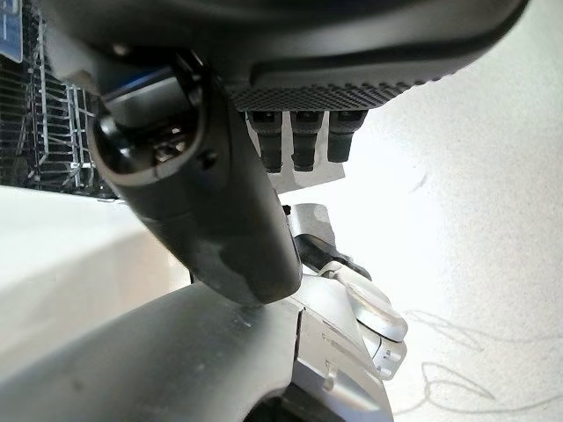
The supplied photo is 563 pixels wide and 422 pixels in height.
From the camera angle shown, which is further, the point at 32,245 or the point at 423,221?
the point at 423,221

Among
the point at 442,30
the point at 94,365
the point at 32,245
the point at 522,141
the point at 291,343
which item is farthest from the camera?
the point at 522,141

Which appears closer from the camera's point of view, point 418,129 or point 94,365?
point 94,365

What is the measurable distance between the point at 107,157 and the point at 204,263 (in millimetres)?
39

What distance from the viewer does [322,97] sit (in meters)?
0.077

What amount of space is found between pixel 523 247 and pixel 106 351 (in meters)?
0.752

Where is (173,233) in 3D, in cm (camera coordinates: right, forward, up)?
(-2.5, 6.4, -0.3)

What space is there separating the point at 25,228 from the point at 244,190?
1.272ft

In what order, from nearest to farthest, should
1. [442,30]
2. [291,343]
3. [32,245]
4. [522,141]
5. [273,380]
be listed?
1. [442,30]
2. [273,380]
3. [291,343]
4. [32,245]
5. [522,141]

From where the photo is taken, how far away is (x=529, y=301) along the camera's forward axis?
1.843 ft

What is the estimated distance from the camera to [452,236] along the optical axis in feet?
1.980

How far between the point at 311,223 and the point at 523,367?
0.538 m

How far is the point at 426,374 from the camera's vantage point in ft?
1.990

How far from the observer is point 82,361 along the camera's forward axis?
7.2 centimetres

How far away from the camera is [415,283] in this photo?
61.8cm

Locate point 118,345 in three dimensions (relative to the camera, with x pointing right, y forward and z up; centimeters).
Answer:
(-4.7, 7.9, -3.7)

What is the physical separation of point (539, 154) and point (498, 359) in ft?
1.465

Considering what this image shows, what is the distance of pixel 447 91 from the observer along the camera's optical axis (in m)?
0.624

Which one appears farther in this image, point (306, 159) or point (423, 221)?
point (423, 221)

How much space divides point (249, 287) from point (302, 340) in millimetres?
86

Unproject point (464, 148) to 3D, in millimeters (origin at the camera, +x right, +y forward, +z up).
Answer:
(416, 608, 164)

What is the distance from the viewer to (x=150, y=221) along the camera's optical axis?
0.060 meters

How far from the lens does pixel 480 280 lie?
0.586 meters
